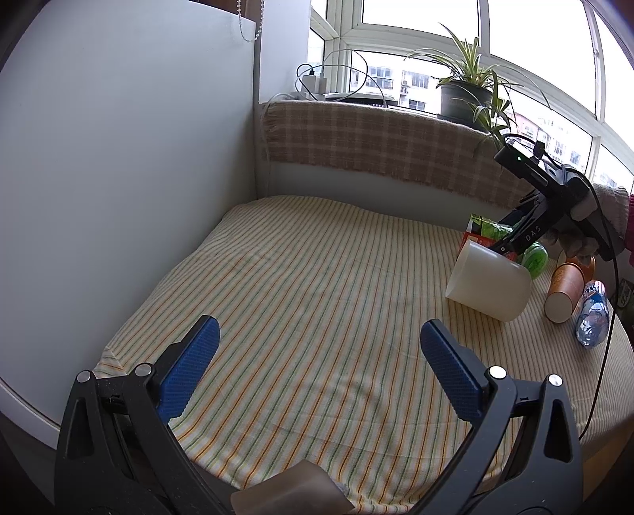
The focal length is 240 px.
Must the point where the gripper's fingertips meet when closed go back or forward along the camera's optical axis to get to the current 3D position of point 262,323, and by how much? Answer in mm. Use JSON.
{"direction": "forward", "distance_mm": 96}

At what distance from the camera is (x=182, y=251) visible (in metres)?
0.346

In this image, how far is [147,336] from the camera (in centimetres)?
19.1

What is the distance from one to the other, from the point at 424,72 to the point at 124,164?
4.220 feet

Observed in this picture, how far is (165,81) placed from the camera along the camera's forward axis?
0.213 m

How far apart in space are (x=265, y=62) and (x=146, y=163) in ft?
1.169

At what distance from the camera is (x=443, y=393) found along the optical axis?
0.543 feet

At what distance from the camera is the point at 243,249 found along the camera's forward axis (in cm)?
31.8

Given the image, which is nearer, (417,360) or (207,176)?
(417,360)

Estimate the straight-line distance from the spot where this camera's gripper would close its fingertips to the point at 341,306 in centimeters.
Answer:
12.4

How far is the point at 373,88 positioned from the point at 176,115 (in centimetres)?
107.4

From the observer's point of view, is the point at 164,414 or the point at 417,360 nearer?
the point at 164,414

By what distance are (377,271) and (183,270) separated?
0.248 metres

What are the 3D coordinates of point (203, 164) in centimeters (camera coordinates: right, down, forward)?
(-18.8, -14.3, 35.2)

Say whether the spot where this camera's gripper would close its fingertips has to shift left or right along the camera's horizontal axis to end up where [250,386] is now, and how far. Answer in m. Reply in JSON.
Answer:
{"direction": "left", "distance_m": 0.054}

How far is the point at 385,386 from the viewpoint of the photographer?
17.7 cm

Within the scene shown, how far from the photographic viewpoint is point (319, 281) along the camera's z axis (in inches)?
11.06

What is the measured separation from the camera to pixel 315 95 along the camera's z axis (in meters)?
0.569

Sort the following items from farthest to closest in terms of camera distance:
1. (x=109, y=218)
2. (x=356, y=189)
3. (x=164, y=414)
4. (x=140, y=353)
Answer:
(x=356, y=189)
(x=109, y=218)
(x=140, y=353)
(x=164, y=414)

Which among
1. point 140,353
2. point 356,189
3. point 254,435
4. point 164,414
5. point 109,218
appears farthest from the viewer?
point 356,189

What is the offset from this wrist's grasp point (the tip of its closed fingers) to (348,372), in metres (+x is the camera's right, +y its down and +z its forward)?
(0.027, 0.068, 0.059)

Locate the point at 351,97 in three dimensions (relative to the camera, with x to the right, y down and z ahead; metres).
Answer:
(0.096, -0.434, 0.587)

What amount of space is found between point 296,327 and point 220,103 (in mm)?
379

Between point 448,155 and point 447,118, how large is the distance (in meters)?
0.165

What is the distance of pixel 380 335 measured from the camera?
222 millimetres

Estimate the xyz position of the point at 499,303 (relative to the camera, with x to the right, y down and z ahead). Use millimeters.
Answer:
(198, 57, 209)

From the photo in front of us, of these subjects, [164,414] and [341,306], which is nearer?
[164,414]
